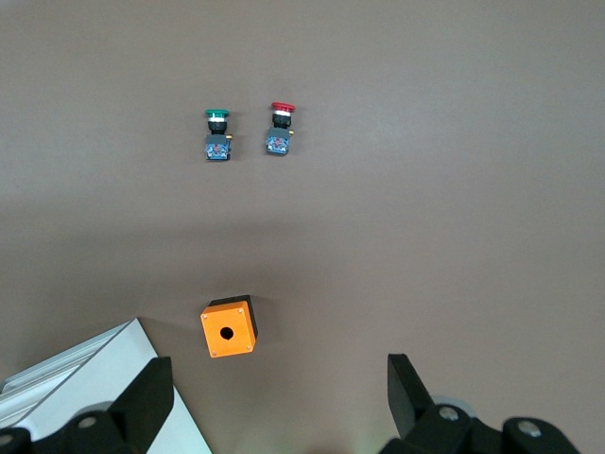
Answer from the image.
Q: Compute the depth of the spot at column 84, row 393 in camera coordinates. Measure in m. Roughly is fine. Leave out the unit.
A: 0.47
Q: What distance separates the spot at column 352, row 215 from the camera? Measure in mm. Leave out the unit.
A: 618
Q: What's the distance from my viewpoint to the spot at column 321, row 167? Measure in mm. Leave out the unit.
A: 607
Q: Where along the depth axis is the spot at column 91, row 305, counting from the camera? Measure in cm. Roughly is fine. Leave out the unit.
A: 66
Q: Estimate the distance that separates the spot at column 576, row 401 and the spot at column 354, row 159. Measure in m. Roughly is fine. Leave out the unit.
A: 0.60
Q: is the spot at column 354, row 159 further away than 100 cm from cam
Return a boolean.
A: False
